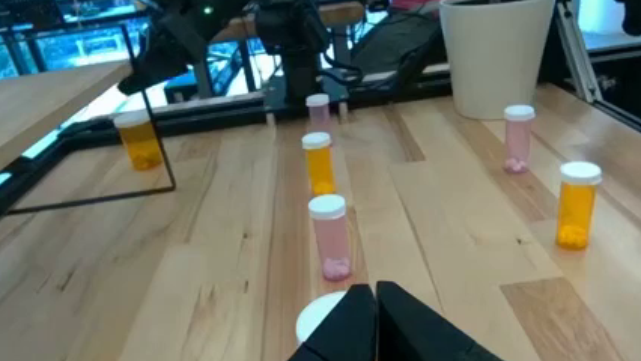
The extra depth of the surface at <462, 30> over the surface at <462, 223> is 0.178 metres.
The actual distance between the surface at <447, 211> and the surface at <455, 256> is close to 0.071 metres.
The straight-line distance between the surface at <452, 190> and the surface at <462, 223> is 0.063 metres.
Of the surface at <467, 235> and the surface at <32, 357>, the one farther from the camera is the surface at <467, 235>.
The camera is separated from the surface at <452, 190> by 0.469 metres.
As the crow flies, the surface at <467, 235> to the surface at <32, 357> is 0.337 metres.
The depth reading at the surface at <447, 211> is 0.434 metres.
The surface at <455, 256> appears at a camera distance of 0.371 metres.
